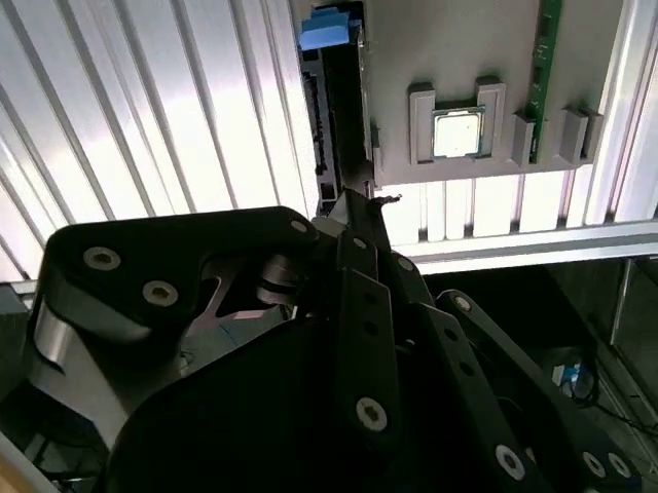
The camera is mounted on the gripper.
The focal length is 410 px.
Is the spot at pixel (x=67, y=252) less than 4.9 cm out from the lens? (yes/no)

no

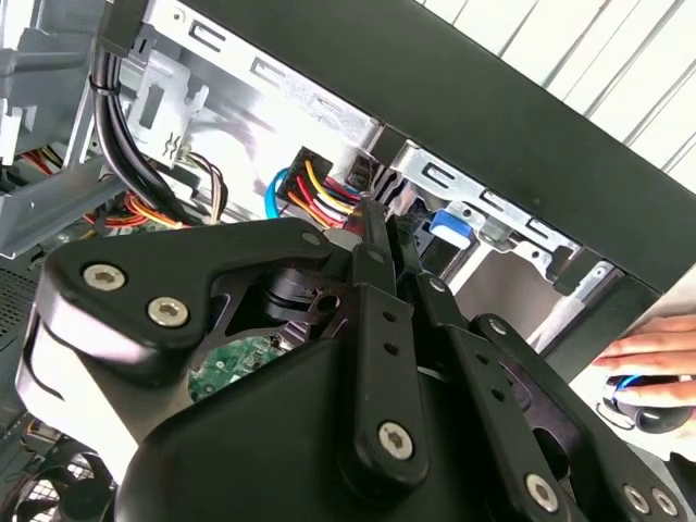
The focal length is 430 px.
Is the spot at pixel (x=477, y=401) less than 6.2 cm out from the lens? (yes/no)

no

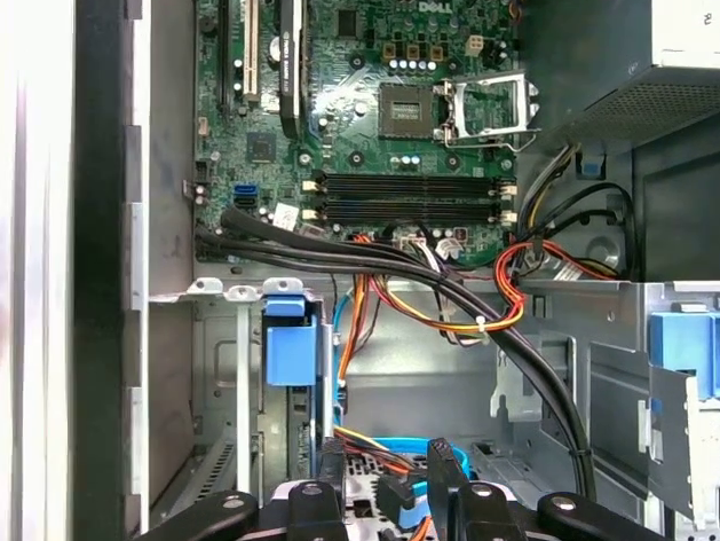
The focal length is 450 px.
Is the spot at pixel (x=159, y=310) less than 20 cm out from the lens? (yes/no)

no

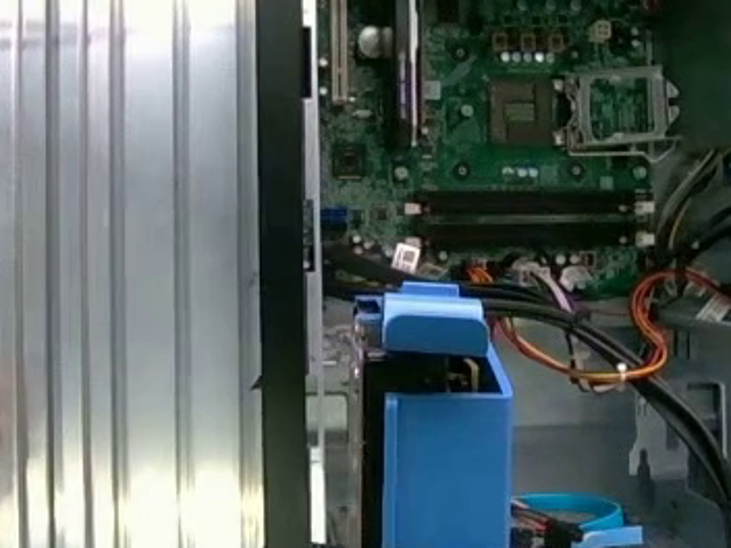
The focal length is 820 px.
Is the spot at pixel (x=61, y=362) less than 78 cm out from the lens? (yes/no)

yes

